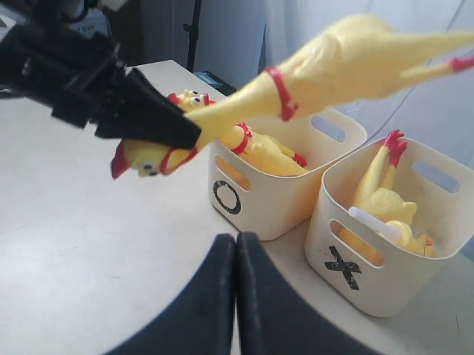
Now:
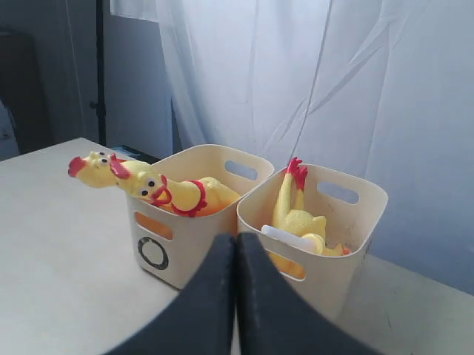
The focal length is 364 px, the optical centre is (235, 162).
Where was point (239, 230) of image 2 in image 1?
[318, 199]
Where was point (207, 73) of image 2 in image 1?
[313, 11]
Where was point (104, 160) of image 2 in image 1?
[196, 100]
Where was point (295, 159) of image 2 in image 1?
[397, 132]
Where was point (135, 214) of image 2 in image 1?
[216, 157]
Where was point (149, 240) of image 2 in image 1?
[226, 185]
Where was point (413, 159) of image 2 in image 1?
out of view
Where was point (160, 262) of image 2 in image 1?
[232, 207]
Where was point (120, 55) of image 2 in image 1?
out of view
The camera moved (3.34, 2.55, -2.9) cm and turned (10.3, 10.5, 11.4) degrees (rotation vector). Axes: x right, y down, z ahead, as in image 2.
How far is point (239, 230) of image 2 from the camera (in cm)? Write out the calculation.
Match in image 1: (318, 199)
Lens distortion: small
Without the rotation = (318, 199) rotated by (-10.3, -10.5, -11.4) degrees = (264, 254)
Shift in x = 264 − 239 = 25 px
Pixels from centre = 264 − 235 = 29 px
Depth = (focal length × move right − pixels from centre × move ahead) ÷ shift = (364 × 3.34 − 29 × (-2.9)) ÷ 25 = (1215.76 − (-84.1)) ÷ 25 = 1299.86 ÷ 25 = 52.0 cm
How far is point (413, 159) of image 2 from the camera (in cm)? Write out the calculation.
Match in image 1: out of view, so can't triangulate
Depth ≈ 70.0 cm
